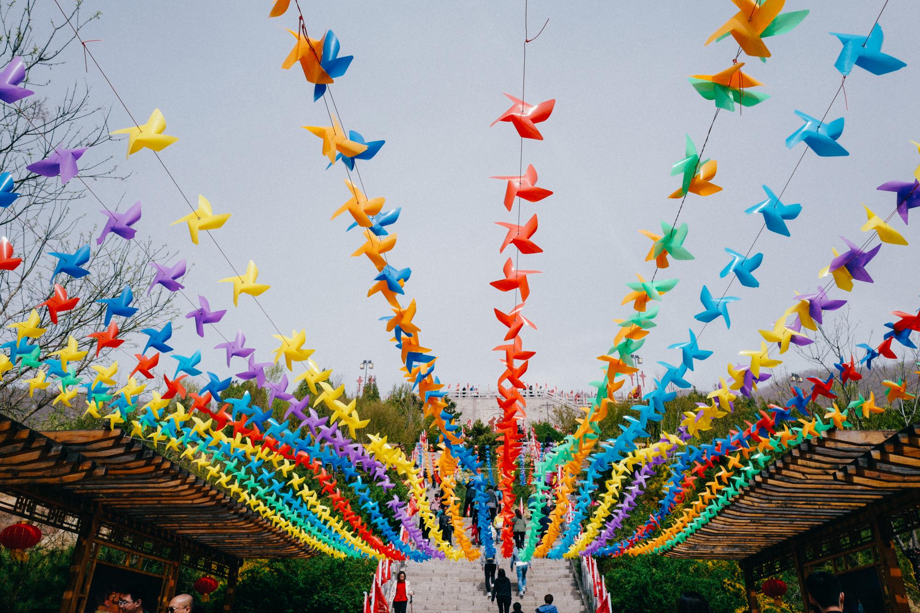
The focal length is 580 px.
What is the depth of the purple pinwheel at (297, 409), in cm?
585.9
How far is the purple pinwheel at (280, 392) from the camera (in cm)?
544.9
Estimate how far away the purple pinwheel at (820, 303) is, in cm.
373.2
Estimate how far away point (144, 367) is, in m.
5.254
